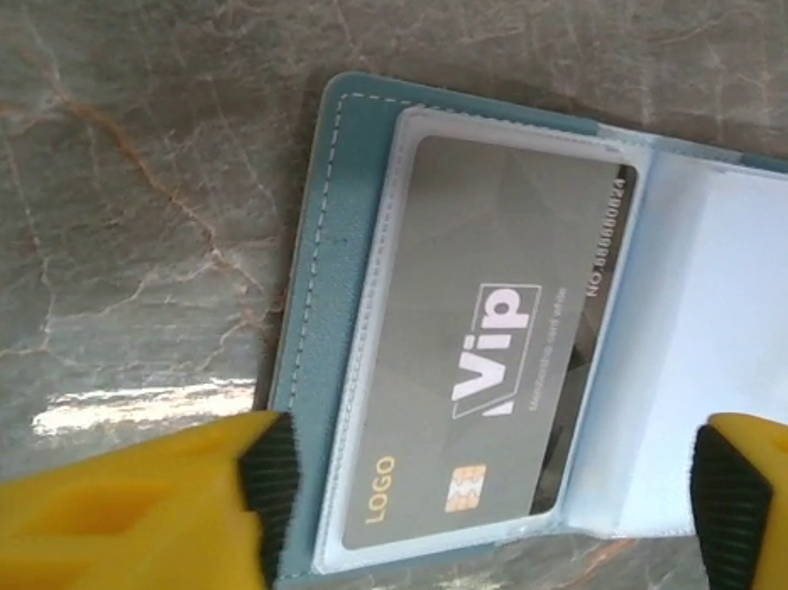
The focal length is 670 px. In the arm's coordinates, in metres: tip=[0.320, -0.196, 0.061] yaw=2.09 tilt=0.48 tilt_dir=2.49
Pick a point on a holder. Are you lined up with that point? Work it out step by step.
Holder: pixel (328, 247)
Where the gripper would land: (405, 329)
Offset right in the picture ~ -0.013 m
Offset up in the picture ~ 0.019 m
Picture right, in the arm's axes = (cos(yaw), sin(yaw)) = (cos(2.09), sin(2.09)) = (-0.496, 0.868)
Picture up, in the arm's axes = (-sin(yaw), cos(yaw)) = (-0.868, -0.496)
Move = offset right * picture right + offset up * picture up = -0.013 * (-0.496, 0.868) + 0.019 * (-0.868, -0.496) = (-0.010, -0.021) m
Goal = tip + move = (0.320, -0.196) + (-0.010, -0.021) = (0.310, -0.217) m
Length of the move = sqrt((-0.010)**2 + (-0.021)**2) = 0.023 m
Lined up (within 0.02 m)? 0.023 >= 0.02, so no
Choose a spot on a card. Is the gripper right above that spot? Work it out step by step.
Card: pixel (460, 279)
Where the gripper would land: (405, 329)
Offset right in the picture ~ 0.012 m
Offset up in the picture ~ 0.008 m
Picture right, in the arm's axes = (cos(yaw), sin(yaw)) = (cos(2.09), sin(2.09)) = (-0.496, 0.868)
Picture up, in the arm's axes = (-sin(yaw), cos(yaw)) = (-0.868, -0.496)
Move = offset right * picture right + offset up * picture up = 0.012 * (-0.496, 0.868) + 0.008 * (-0.868, -0.496) = (-0.013, 0.006) m
Goal = tip + move = (0.320, -0.196) + (-0.013, 0.006) = (0.307, -0.190) m
Length of the move = sqrt((-0.013)**2 + 0.006**2) = 0.014 m
Lined up (within 0.02 m)? 0.014 < 0.02, so yes
